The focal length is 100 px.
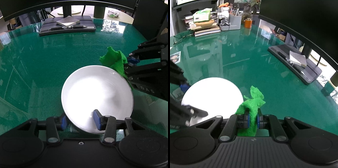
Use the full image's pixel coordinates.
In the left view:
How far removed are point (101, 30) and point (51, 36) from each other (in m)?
0.20

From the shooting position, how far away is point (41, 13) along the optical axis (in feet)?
5.38

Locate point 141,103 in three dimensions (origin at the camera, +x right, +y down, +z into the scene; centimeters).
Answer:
(13.6, 4.4, 19.4)

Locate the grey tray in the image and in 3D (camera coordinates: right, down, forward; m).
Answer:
(48, 24), at (-0.152, -0.266, 0.346)

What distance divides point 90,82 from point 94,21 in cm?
38.7

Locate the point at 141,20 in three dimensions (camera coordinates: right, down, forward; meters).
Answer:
(0.300, -0.333, 0.349)

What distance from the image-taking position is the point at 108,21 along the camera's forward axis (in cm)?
42.4

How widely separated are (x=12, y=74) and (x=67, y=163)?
0.28 meters

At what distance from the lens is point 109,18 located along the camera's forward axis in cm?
57.1

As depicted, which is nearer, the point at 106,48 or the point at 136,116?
the point at 136,116

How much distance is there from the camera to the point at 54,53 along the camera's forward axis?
0.26m

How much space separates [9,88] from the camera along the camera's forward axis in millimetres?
196

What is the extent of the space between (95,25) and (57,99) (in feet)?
1.19

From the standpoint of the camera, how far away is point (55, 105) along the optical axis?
18.3 cm

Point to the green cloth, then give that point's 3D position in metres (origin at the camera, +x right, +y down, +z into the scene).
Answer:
(115,60), at (0.054, -0.040, 0.154)

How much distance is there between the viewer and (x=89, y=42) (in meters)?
0.29

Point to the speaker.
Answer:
(157, 19)

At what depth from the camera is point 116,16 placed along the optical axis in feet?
1.94

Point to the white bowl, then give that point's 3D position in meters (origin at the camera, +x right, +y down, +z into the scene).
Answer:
(96, 95), at (0.021, 0.019, 0.156)

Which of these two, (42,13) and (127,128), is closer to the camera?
(127,128)

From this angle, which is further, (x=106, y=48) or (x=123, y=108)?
(x=106, y=48)
